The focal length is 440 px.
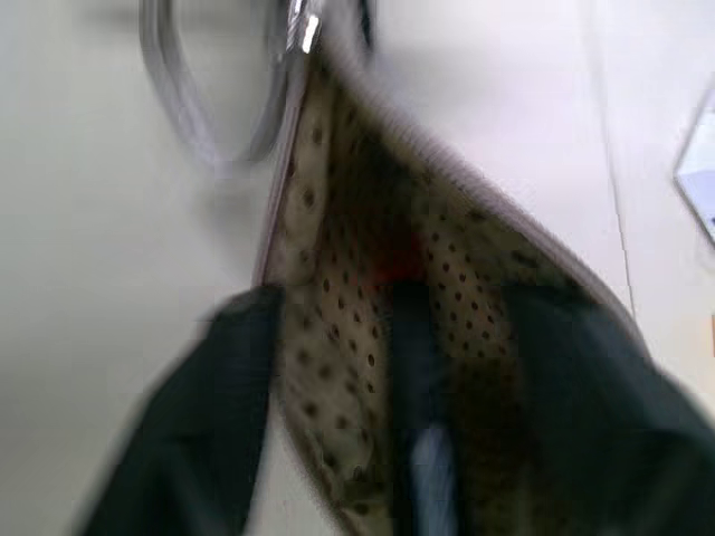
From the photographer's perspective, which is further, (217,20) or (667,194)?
(667,194)

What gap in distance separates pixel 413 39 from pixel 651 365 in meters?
0.190

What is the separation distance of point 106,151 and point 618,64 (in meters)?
0.337

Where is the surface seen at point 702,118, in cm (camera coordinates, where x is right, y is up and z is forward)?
(28.1, 11.9, 34.9)

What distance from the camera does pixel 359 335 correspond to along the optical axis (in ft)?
0.413

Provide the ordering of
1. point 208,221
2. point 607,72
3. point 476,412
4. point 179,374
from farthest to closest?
point 607,72 > point 208,221 > point 476,412 > point 179,374

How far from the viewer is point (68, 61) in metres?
0.136

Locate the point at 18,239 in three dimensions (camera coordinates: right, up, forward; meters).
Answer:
(-0.096, 0.008, 0.126)

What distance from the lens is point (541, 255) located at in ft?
0.321

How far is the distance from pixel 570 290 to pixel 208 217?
0.113 metres

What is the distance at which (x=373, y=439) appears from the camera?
0.110 metres

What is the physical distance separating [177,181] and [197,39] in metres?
0.052

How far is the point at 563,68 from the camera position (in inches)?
10.89

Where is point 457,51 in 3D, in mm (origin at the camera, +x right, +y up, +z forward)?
(55, 112, 227)

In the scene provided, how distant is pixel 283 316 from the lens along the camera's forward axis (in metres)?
0.111

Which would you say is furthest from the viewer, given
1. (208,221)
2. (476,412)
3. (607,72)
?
(607,72)

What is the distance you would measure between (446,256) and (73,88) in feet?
0.412

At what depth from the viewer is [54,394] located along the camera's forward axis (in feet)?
0.410

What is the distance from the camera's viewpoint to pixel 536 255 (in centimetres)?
9.8

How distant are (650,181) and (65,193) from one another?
354 mm

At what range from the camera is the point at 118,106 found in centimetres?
14.1

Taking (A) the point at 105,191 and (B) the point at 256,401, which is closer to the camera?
(B) the point at 256,401

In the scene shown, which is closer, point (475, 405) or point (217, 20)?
point (475, 405)
